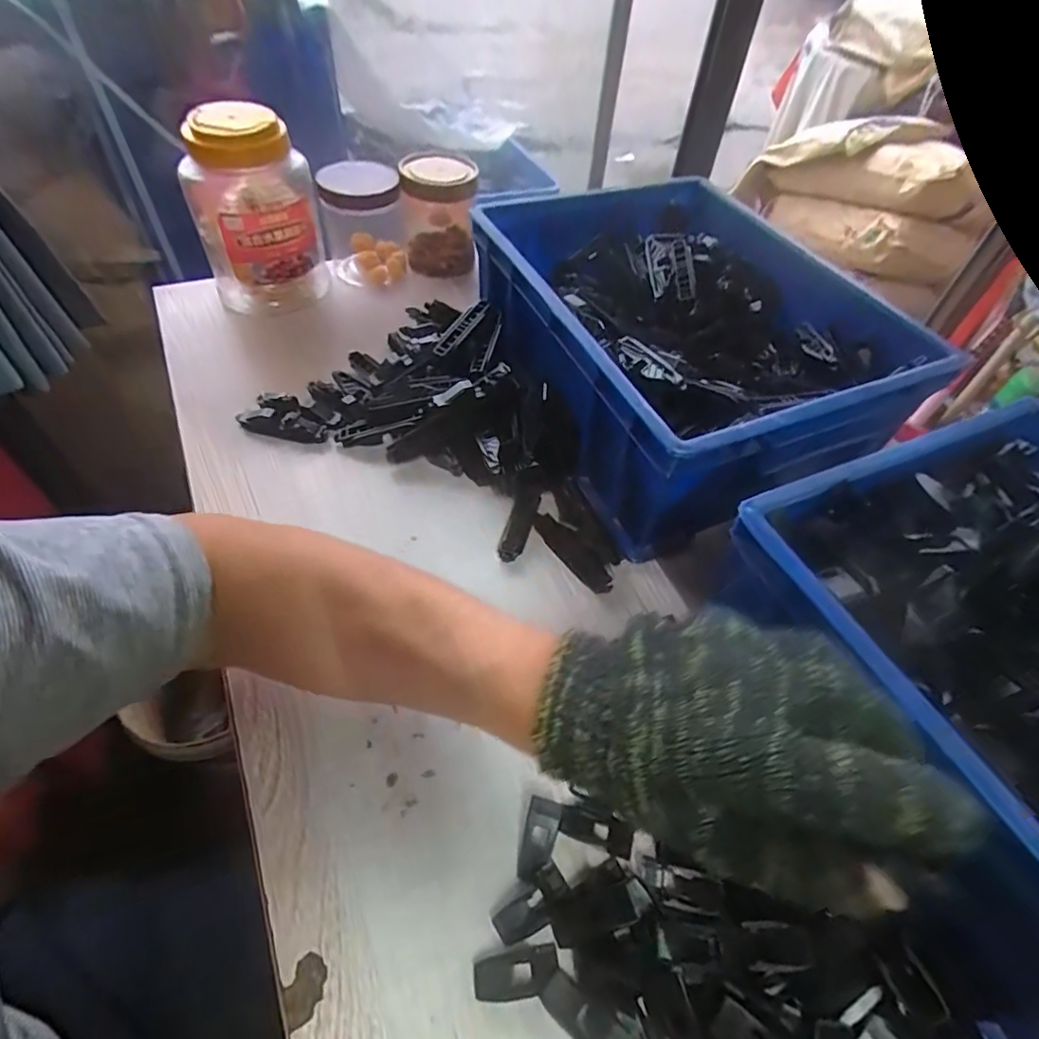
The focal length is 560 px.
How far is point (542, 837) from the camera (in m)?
0.303
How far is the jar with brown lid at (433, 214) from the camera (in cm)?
64.3
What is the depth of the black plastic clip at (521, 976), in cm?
27.4
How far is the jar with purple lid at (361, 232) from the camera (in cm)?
62.2
